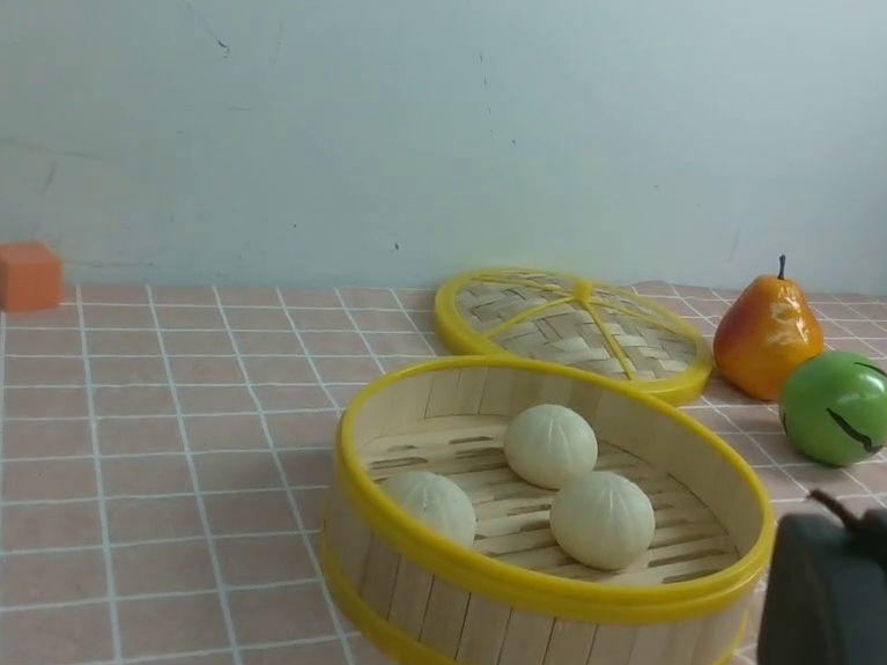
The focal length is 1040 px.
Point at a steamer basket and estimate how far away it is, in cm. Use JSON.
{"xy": [560, 640], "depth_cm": 44.7}
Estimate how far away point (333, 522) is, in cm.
50.4
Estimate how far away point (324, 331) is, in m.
0.795
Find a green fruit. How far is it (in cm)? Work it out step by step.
Pixel: (837, 399)
Endpoints: (814, 357), (864, 458)
Apparent size = sqrt((864 - 814)**2 + (458 - 357)**2) = 113 px
True size ~ 7.4 cm
Distance from the camera = focal length * true size / apparent size = 1040 * 7.4 / 113 = 68.1 cm
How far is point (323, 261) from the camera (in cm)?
86.7
